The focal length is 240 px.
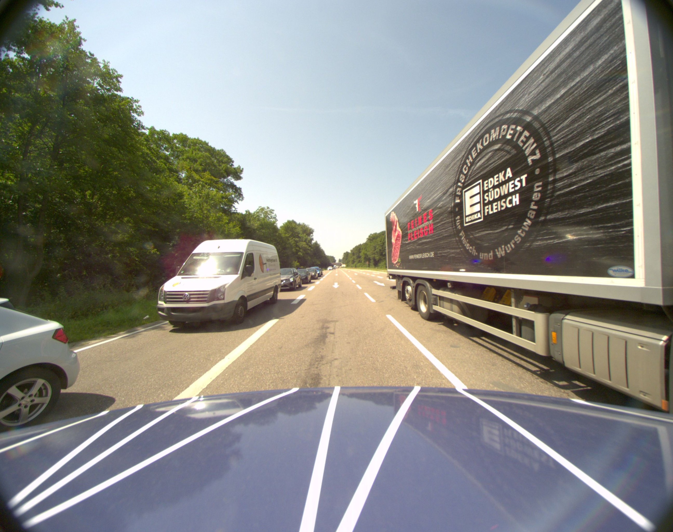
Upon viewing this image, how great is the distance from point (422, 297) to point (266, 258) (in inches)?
241

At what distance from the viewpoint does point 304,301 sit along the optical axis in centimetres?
1152

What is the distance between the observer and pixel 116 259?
1467 centimetres

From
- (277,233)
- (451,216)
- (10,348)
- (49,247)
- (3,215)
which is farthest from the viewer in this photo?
(277,233)

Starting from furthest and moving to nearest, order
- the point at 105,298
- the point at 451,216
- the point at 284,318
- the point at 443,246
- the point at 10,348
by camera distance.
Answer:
the point at 105,298, the point at 284,318, the point at 443,246, the point at 451,216, the point at 10,348

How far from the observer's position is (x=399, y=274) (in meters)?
8.43

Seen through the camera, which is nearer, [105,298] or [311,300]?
[105,298]

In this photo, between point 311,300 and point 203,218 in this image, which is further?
point 203,218

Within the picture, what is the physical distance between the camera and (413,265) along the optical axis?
681cm

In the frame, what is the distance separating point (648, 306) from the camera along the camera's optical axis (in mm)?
1788

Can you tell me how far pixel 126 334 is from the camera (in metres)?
6.46

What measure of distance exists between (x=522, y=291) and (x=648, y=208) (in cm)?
141

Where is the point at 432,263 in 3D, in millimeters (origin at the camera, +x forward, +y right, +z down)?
(5486, 2208, -128)

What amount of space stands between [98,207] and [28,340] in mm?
17873

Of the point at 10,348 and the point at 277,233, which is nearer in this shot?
the point at 10,348

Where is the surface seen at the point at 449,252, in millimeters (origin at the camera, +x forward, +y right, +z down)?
(4577, 2168, -321)

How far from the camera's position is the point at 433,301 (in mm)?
5649

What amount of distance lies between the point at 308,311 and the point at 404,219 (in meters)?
4.76

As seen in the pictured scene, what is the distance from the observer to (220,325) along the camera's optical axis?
593 centimetres

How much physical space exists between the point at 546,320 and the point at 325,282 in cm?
2123

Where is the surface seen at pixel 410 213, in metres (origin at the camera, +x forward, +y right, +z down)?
(6.86, 2.11, -1.60)

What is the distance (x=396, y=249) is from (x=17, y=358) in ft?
27.5

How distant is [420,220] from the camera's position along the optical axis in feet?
19.6
